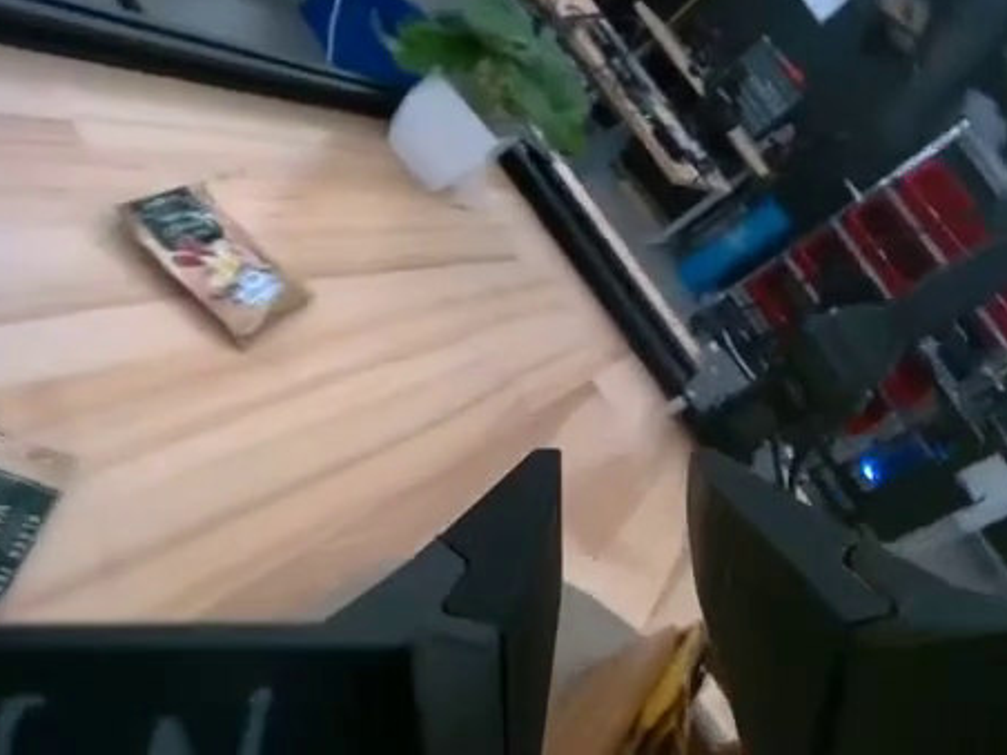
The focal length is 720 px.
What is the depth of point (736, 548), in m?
0.08
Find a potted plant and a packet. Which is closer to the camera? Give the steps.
Potted plant: pixel (500, 87), depth ≈ 47.5 cm
Packet: pixel (192, 239), depth ≈ 31.2 cm
Comparison: 31.2 < 47.5
Closer to the camera: packet
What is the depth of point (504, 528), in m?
0.08
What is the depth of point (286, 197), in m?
0.39
